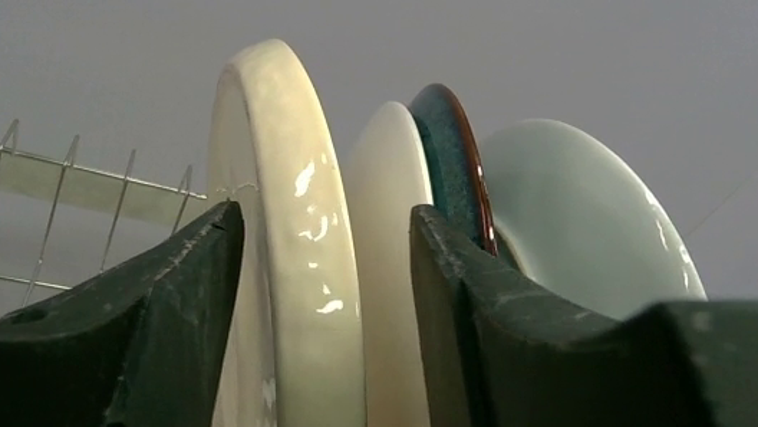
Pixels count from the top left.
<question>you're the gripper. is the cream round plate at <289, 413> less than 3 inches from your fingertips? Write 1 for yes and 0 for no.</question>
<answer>1</answer>
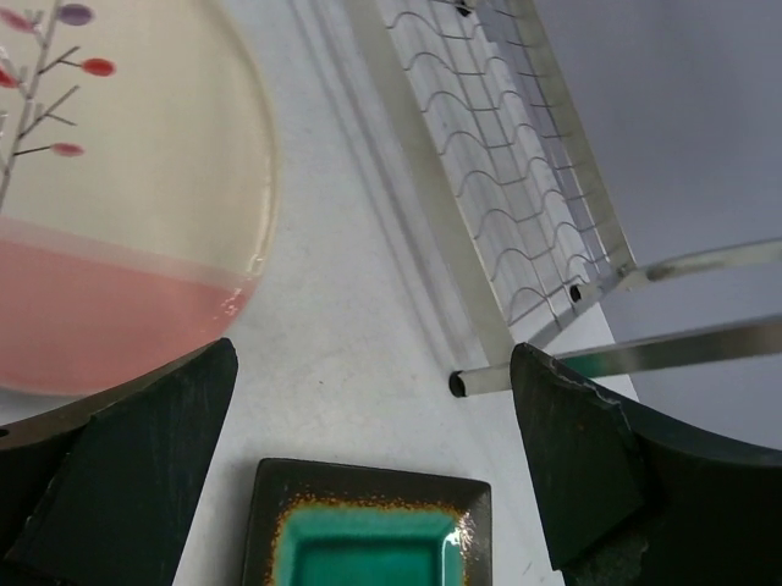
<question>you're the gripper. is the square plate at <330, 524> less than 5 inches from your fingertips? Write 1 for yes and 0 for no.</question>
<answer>0</answer>
